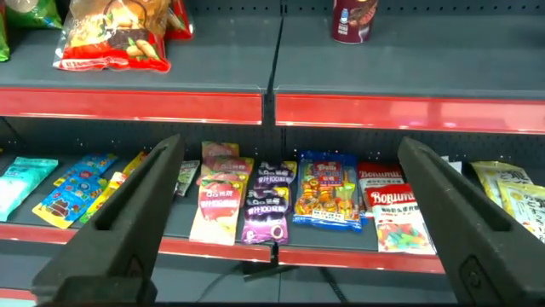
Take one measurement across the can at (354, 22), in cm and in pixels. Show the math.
True size ≈ 6.2 cm
Edge pixels: (332, 22), (372, 22)
Apparent size = 372 - 332 = 40 px
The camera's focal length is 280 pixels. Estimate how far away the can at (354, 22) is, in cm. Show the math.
Distance from the camera = focal length · true size / apparent size = 280 · 6.2 / 40 = 43.4 cm
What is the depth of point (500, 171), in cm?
73.9
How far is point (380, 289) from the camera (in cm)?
91.9
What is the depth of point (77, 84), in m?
0.38
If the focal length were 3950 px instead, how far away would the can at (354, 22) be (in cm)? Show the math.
Distance from the camera = focal length · true size / apparent size = 3950 · 6.2 / 40 = 612.2 cm
